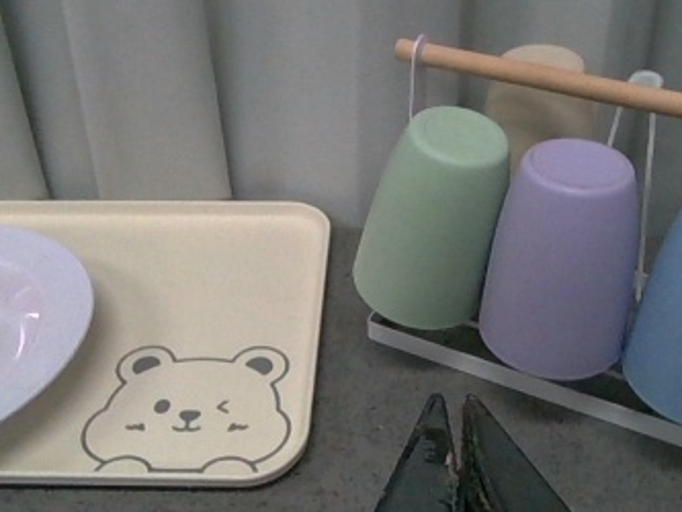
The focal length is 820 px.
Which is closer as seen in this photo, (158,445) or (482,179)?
(482,179)

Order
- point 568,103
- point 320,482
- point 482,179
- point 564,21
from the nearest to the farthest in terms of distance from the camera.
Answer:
point 482,179 → point 320,482 → point 568,103 → point 564,21

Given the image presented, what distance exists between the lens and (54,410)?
1.572ft

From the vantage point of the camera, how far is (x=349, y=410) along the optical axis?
0.48m

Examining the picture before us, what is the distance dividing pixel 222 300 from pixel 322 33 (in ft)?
0.64

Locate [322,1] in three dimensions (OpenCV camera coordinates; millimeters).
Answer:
(-12, -170, 538)

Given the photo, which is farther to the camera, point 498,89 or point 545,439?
point 498,89

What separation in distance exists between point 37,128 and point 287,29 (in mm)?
220

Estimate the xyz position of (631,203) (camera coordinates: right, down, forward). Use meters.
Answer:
(0.134, -0.024, 0.372)

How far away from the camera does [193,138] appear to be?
61.2 centimetres

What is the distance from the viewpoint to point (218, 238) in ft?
2.06

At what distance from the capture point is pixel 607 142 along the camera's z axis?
47.3 centimetres

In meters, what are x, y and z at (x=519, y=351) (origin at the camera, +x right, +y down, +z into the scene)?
(0.091, 0.049, 0.416)

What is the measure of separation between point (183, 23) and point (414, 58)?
175 mm

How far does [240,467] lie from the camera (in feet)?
1.44

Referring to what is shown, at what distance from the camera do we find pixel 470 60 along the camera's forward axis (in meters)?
0.48

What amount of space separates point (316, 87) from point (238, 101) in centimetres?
6.7

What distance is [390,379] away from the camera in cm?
49.7

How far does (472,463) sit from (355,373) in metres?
0.42

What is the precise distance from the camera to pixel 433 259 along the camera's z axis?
42.5cm

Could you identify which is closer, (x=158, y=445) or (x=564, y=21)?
(x=158, y=445)

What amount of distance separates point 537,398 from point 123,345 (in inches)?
10.26

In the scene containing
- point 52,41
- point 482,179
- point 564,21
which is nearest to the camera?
point 482,179
